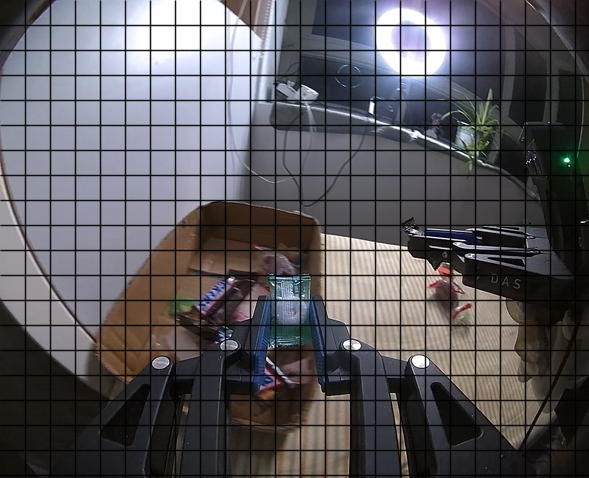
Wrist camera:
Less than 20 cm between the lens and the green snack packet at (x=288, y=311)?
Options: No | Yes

Yes

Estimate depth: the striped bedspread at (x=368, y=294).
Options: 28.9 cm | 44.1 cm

28.9 cm

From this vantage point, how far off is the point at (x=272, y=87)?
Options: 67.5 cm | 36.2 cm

67.5 cm

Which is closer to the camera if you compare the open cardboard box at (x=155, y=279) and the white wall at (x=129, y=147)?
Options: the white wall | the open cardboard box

the white wall

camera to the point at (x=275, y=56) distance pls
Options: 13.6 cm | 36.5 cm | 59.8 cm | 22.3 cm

59.8 cm

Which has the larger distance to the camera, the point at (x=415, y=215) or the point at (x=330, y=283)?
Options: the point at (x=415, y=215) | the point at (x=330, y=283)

the point at (x=415, y=215)

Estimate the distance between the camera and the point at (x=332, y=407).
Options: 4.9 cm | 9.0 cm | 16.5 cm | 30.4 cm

16.5 cm

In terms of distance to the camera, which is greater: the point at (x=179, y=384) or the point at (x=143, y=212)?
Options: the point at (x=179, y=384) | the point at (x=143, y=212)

the point at (x=143, y=212)

